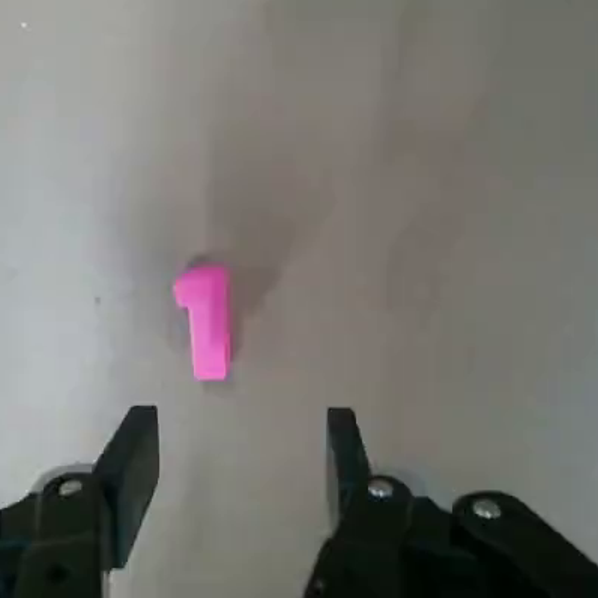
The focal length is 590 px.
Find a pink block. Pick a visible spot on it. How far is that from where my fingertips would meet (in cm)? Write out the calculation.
Where the fingertips would meet: at (243, 434), depth ≈ 15.6 cm
Pink block: at (203, 286), depth ≈ 19.1 cm
Forward = object depth - fingertip depth = 19.1 - 15.6 = 3.5 cm
Right of the fingertips ≈ -1.5 cm
Down from the fingertips ≈ -3.7 cm
Distance = √(forward² + right² + down²) = √(3.5² + (-1.5)² + (-3.7)²) = 5.3 cm
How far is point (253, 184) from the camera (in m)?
0.191
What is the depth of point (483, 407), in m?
0.205
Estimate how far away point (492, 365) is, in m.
0.201
